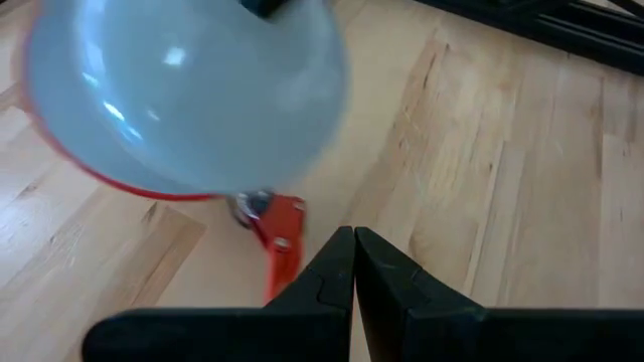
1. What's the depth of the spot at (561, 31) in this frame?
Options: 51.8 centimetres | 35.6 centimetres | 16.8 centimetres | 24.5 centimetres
35.6 centimetres
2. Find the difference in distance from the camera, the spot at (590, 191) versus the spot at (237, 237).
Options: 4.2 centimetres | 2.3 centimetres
4.2 centimetres
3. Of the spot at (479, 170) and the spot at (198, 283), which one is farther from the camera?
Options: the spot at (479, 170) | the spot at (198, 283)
the spot at (479, 170)
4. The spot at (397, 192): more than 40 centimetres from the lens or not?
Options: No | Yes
No
